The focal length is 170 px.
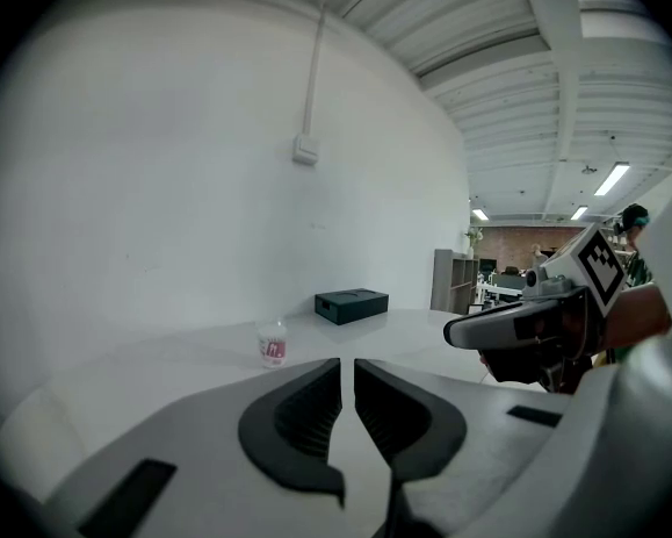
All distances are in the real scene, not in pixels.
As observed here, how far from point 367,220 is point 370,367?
0.743 meters

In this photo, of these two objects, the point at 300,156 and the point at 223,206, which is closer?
the point at 223,206

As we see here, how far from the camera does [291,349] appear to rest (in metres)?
0.388

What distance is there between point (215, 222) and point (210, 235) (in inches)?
1.53

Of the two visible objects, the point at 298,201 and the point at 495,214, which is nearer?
the point at 298,201

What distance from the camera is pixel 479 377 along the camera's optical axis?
0.249 m

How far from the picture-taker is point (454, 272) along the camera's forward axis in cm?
119.5

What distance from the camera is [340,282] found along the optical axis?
2.338 ft

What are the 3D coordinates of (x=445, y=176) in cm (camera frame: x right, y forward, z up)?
(91.5, 123.7, 80.4)

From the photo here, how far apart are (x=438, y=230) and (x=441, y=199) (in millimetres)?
278

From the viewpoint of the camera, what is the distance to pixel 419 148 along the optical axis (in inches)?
39.06

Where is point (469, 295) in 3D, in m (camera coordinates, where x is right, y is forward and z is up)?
(1.305, 1.434, -0.257)

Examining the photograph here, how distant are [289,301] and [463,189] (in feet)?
6.726

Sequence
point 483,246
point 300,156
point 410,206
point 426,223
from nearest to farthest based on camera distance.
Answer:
point 300,156
point 410,206
point 426,223
point 483,246

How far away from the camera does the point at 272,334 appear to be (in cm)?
30.2

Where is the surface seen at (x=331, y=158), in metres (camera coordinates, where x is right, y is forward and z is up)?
(-0.023, 0.635, 0.440)

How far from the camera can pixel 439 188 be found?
1177mm

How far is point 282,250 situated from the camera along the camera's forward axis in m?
0.570

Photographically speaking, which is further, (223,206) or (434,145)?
(434,145)

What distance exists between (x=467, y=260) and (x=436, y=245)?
478mm

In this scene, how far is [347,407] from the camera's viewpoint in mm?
223

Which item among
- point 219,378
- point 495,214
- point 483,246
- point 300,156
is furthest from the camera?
point 483,246

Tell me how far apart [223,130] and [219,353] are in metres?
0.629
